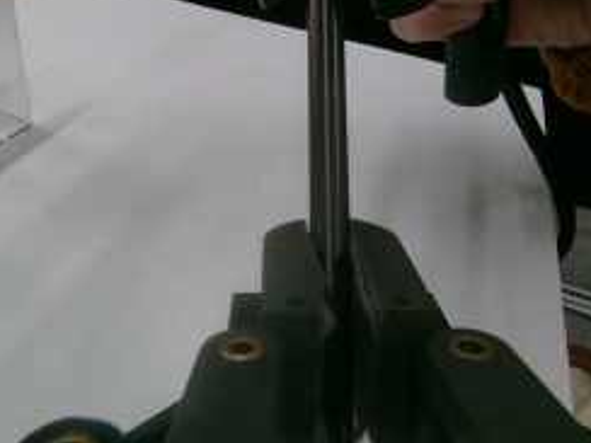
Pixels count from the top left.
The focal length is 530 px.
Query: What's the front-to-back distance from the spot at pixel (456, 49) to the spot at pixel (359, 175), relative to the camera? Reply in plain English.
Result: How much farther the spot at pixel (359, 175) is than the spot at pixel (456, 49) from the camera: 9.8 centimetres.
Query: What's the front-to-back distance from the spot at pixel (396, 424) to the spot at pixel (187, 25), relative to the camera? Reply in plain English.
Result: How much farther the spot at pixel (187, 25) is than the spot at pixel (396, 424) from the camera: 41.6 centimetres.
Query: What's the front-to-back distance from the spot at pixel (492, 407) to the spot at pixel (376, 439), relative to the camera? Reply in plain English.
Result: How much farther the spot at pixel (376, 439) is than the spot at pixel (492, 407) from the camera: 2.1 centimetres.
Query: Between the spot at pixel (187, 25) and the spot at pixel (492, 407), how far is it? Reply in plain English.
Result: The distance of the spot at pixel (492, 407) from the spot at pixel (187, 25) is about 49.8 centimetres.
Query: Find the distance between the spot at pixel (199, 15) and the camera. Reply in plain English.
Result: The depth of the spot at pixel (199, 15) is 52.1 centimetres.
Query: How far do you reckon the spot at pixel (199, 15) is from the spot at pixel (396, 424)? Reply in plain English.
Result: Measured point to point, the spot at pixel (199, 15) and the spot at pixel (396, 424) are 51.2 centimetres apart.
